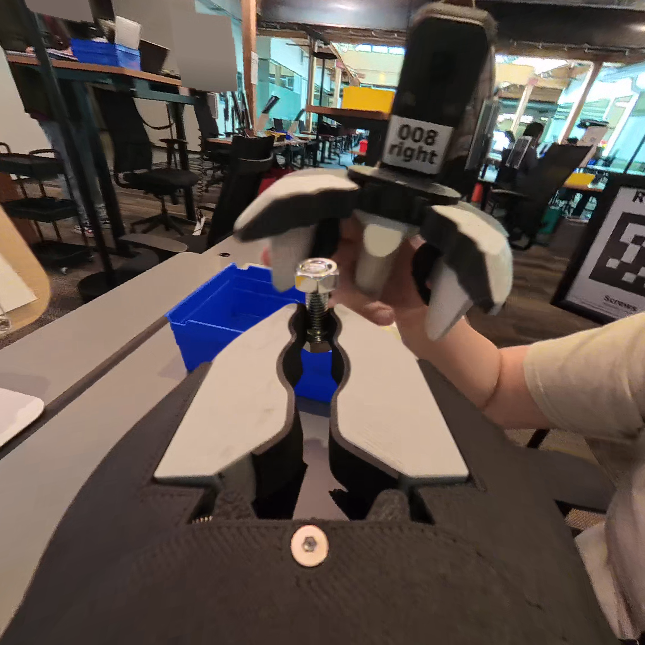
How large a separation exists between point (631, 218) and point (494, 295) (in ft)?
2.673

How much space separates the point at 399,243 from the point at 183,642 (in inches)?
7.60

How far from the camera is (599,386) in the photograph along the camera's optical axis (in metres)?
0.306

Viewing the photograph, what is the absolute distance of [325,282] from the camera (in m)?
0.117

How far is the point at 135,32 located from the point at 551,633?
268.7cm

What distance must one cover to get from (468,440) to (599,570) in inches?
17.69

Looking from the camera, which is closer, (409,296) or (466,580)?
(466,580)

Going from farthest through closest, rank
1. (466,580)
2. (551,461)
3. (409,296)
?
(551,461)
(409,296)
(466,580)

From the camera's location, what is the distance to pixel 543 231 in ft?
13.712

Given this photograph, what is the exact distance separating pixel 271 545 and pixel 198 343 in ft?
1.368

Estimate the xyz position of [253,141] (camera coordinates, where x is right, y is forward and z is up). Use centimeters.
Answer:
(-25.7, 117.0, 67.3)

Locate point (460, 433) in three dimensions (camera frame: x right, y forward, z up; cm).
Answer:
(3.2, 7.2, -2.6)

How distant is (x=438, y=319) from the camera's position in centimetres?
16.4

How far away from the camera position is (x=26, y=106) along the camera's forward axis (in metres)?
2.127

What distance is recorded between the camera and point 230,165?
105.8cm

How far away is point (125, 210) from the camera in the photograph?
11.705 ft

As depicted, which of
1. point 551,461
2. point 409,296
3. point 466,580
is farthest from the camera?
point 551,461

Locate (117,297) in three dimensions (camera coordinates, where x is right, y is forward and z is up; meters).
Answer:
(-0.421, 0.635, 0.053)

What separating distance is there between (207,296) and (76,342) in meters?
0.225

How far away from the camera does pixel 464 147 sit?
183.4cm

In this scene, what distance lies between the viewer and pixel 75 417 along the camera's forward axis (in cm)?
38.6
